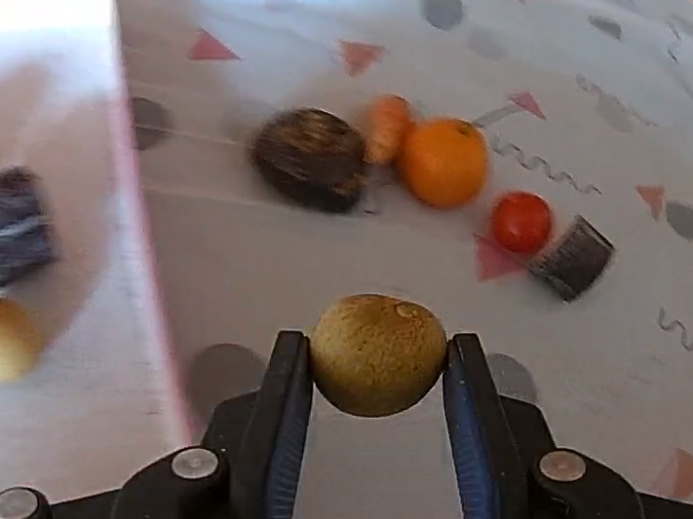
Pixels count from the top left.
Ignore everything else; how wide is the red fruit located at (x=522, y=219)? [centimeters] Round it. ~3cm
